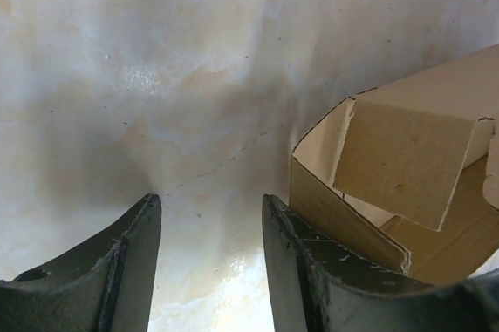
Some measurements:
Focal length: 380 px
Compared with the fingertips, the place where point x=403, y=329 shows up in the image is lower.
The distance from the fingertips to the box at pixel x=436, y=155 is 8 cm.
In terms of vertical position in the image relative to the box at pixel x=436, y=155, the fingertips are further down.
